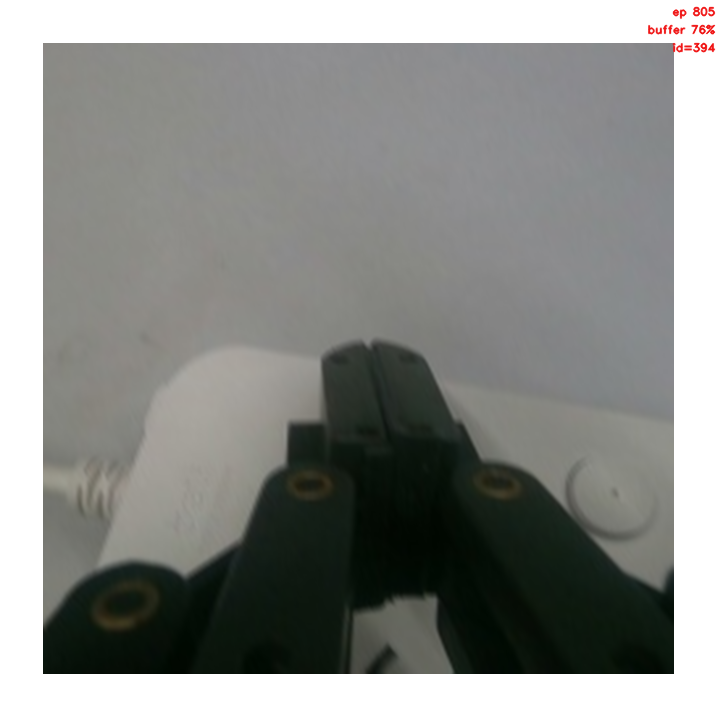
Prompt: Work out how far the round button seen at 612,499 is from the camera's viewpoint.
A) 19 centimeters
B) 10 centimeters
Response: B

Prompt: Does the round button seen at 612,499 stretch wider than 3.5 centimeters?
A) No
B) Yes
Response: A

